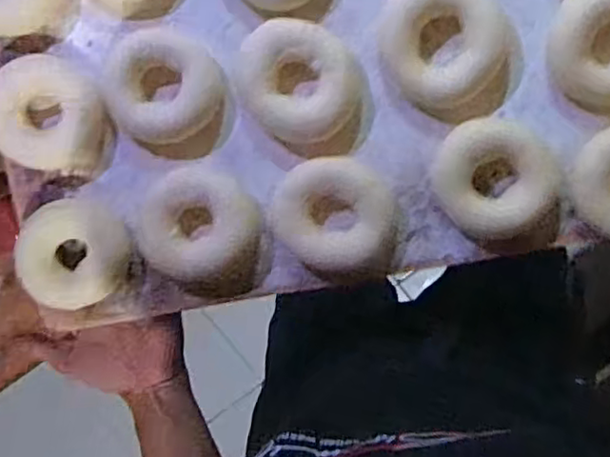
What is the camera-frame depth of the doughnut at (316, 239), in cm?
49.1
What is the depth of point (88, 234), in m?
0.491
